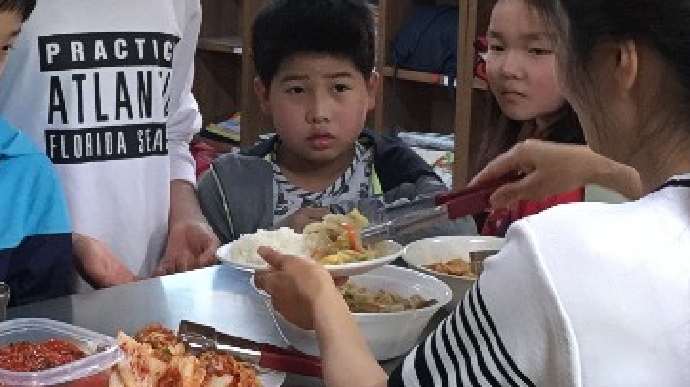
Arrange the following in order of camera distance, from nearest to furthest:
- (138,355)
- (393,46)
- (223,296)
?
(138,355)
(223,296)
(393,46)

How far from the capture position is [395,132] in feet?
16.3

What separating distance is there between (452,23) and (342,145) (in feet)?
8.54

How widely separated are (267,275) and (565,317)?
1.49 ft

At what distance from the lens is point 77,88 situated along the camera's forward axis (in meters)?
1.91

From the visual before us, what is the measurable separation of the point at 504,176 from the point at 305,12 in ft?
2.01

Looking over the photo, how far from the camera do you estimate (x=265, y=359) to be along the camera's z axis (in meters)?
1.35

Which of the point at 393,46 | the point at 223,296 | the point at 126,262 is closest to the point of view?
the point at 223,296

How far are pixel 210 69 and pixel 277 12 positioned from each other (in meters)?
3.64

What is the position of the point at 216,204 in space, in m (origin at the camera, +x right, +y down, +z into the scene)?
(-0.22, 0.02, 2.14)

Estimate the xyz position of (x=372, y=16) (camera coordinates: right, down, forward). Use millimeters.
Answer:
(48, -307, 2224)

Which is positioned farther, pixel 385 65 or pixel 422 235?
pixel 385 65

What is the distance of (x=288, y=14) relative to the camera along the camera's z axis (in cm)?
216

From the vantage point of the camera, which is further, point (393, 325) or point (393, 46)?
point (393, 46)

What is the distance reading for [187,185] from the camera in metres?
2.14

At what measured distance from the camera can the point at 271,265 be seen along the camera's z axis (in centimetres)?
130

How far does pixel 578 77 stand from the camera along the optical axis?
3.37ft

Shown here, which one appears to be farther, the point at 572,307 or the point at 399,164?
the point at 399,164

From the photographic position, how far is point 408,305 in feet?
4.80

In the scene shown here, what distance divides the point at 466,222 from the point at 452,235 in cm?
4

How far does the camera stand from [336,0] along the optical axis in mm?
2174

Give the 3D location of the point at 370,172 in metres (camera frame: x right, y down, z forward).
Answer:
(0.04, -0.04, 2.18)

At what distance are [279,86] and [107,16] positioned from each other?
1.11 feet
